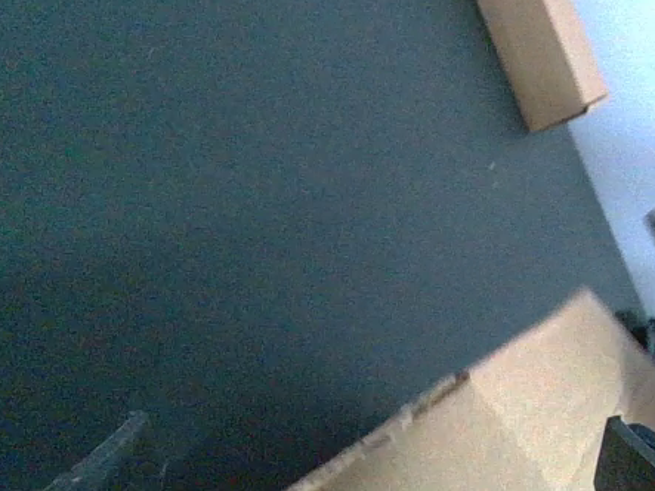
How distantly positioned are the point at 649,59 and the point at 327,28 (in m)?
0.405

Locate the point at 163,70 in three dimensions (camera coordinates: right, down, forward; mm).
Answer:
(-58, -62, 212)

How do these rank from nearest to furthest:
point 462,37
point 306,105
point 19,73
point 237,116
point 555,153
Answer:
point 19,73
point 237,116
point 306,105
point 462,37
point 555,153

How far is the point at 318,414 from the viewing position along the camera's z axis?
21.7cm

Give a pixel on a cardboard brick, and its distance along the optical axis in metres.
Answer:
(528, 11), 0.450 metres

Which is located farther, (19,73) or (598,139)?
(598,139)

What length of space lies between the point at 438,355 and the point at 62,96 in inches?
7.75

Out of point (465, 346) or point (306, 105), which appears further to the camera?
point (465, 346)

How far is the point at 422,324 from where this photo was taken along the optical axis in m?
0.282

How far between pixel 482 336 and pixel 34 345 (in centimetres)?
23.4

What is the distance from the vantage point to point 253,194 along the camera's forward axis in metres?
0.226

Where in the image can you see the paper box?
(491, 487)

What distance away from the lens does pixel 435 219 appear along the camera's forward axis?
1.054 ft

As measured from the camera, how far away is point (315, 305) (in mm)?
233

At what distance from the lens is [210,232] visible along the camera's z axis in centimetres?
20.6

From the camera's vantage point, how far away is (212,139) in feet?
0.720

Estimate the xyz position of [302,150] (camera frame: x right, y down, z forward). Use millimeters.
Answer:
(-11, -41, 256)

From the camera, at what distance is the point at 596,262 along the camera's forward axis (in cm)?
51.1

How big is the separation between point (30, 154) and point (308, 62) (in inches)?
5.70
